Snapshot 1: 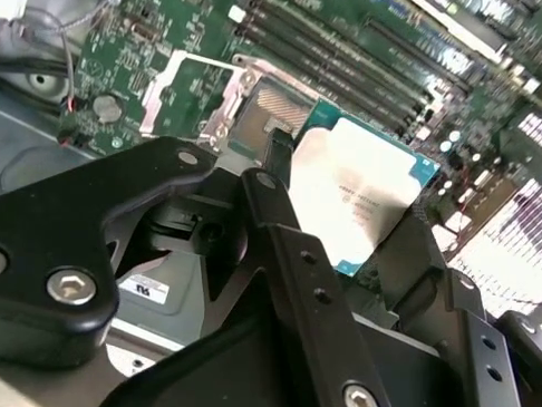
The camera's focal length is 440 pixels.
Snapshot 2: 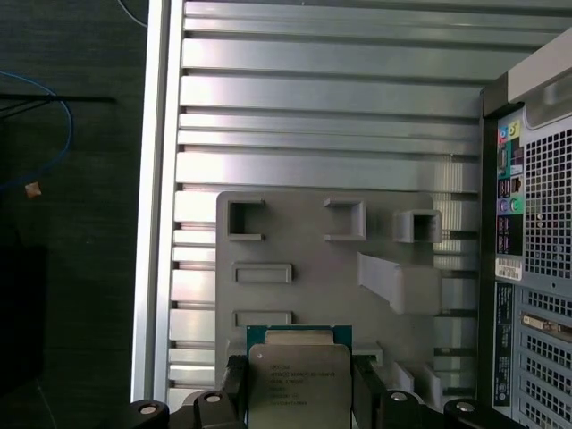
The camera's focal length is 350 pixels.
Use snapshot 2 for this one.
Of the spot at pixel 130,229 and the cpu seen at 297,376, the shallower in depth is the cpu seen at 297,376.
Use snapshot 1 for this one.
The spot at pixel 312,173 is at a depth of 5.7 inches.
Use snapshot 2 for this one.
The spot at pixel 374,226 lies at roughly 13.9 inches from the camera.
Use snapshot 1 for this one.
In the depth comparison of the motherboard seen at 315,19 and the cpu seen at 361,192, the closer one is the cpu.
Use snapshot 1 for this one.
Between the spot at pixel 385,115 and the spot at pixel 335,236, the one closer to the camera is the spot at pixel 335,236.
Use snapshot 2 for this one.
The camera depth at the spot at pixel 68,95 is 48.1 inches.
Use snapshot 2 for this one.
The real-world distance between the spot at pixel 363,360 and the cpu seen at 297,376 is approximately 1.1 inches.
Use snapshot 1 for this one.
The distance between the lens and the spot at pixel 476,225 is 12.7 inches.
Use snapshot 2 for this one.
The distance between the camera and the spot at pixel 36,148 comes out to 47.8 inches.
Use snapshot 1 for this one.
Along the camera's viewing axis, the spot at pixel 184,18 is 11.8 inches out.
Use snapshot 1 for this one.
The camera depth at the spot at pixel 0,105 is 13.3 inches.
